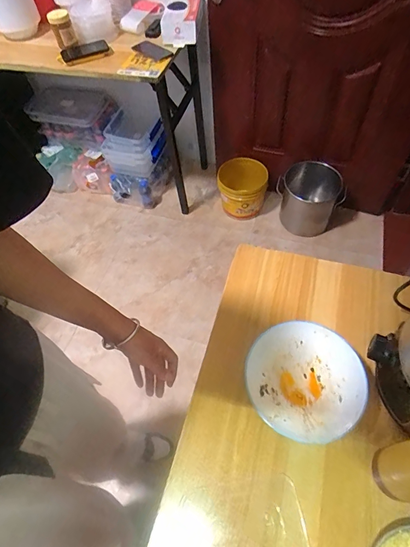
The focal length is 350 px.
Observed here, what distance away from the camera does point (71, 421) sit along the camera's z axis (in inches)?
22.91

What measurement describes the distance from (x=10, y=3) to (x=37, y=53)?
17.7 centimetres

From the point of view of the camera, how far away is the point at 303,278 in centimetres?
67.4

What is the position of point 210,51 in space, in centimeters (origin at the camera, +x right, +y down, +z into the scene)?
(2.2, -94.3, 145.6)

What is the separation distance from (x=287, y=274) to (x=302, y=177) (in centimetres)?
110.4

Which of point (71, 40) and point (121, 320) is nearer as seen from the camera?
point (121, 320)

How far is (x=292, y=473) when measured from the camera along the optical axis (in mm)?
490

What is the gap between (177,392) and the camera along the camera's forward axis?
1304 millimetres

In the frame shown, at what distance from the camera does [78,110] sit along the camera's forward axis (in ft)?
5.84

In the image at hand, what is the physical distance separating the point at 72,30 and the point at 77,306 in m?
1.21

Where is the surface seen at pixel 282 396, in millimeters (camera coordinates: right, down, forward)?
(121, 190, 543)

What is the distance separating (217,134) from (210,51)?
1.288ft

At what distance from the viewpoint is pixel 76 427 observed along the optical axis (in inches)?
23.72

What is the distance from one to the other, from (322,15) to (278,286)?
949 millimetres

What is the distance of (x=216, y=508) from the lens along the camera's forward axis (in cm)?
48.2

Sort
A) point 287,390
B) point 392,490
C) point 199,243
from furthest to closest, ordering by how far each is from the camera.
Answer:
point 199,243 → point 287,390 → point 392,490

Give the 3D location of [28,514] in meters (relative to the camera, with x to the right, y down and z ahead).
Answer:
(-0.236, 0.321, 0.473)

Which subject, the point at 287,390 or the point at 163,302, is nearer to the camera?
the point at 287,390

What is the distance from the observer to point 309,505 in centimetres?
47.0

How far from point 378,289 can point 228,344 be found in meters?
0.29

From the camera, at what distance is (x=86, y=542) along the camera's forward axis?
24.90 inches

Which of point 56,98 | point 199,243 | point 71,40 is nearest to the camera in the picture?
point 71,40

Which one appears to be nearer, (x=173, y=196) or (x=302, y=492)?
(x=302, y=492)
